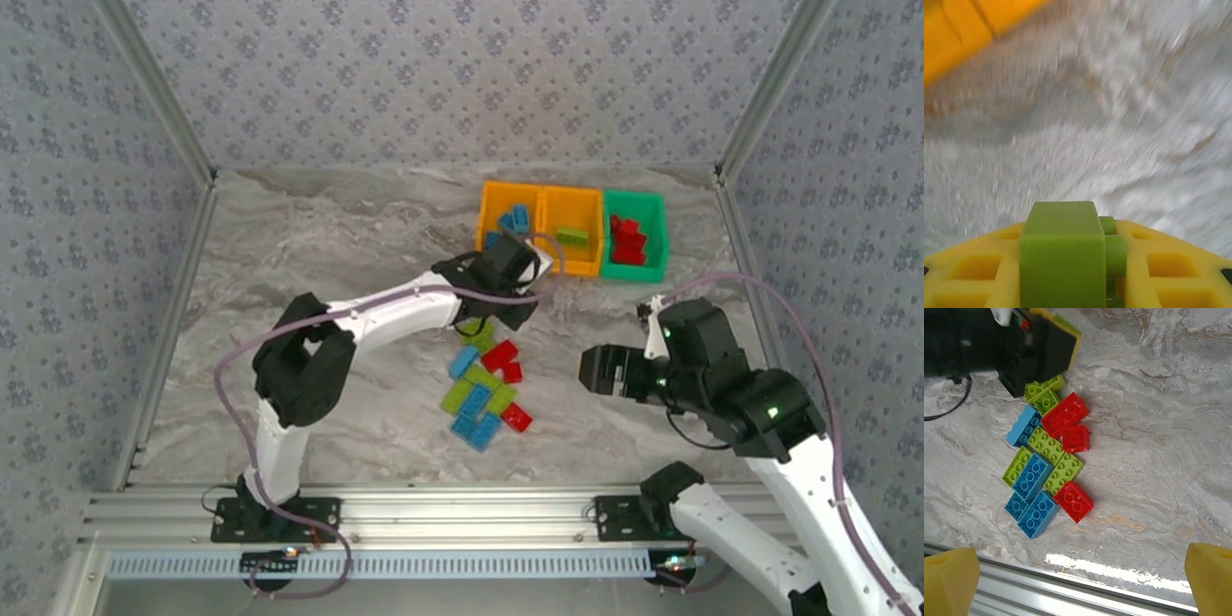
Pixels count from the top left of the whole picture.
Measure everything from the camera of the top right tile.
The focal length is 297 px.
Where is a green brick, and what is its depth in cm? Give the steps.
Position in the image: (1064, 255)
Opposite edges: (1019, 254), (1125, 254)
Size in the image = 1125 - 1019 = 106 px
Physical size ≈ 2.4 cm
Distance from the camera = focal length * physical size / size in the image = 297 * 2.4 / 106 = 6.7 cm
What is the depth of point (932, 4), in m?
0.194
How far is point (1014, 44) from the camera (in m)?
0.194
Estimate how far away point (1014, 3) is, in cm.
16.1
